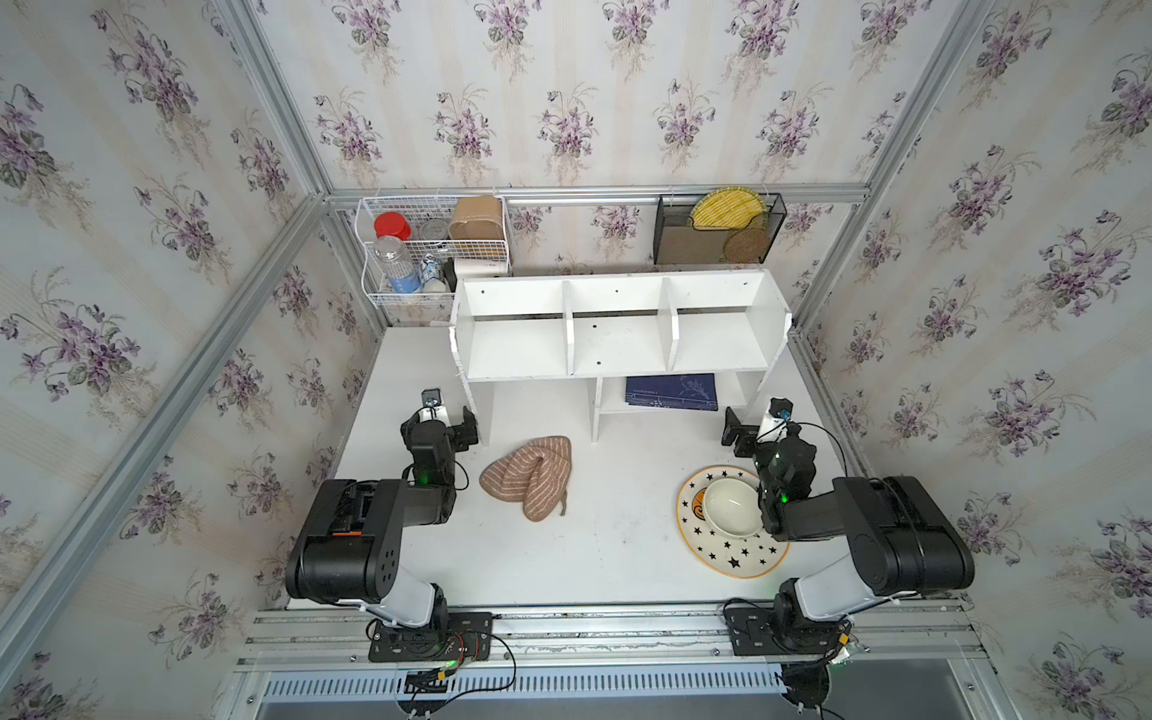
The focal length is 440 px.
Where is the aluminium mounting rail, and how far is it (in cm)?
(917, 635), 75.8 cm
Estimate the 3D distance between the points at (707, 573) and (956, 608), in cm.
44.4
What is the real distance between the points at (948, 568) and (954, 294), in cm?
59.8
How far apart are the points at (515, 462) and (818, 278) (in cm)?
91.3
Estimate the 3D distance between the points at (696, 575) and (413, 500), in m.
0.534
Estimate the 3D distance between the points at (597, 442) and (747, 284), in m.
0.457
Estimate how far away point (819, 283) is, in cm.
115.6
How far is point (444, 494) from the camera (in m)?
0.705
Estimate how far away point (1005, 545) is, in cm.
71.9
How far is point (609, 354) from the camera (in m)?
0.838
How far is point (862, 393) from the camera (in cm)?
105.4
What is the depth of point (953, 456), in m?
0.814
